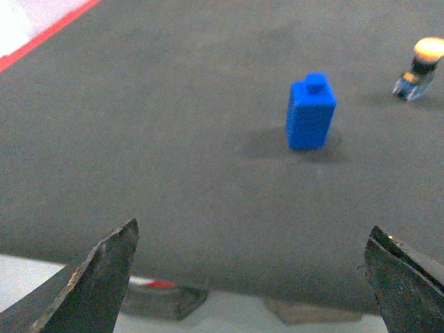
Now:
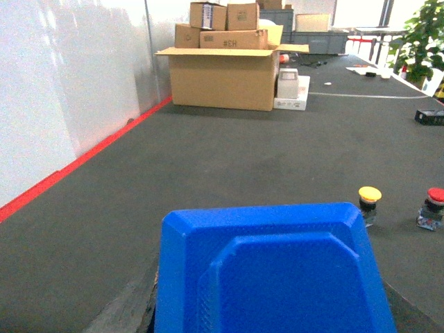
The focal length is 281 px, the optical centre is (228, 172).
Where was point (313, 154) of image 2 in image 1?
[336, 19]
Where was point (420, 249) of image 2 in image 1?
out of view
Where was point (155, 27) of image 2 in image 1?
out of view
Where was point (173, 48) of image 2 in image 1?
out of view
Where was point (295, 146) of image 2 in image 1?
[312, 11]
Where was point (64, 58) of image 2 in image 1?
out of view
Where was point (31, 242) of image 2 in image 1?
out of view
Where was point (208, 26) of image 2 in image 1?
out of view
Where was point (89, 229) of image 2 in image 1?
[53, 120]
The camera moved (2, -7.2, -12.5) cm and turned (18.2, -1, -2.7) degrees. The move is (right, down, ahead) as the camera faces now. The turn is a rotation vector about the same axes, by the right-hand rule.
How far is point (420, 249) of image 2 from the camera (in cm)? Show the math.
Same point in image 1: out of view, so can't triangulate
Depth by eye ≈ 50.7 cm
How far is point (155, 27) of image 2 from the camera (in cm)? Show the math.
Same point in image 1: out of view, so can't triangulate
Depth by eye ≈ 127.3 cm
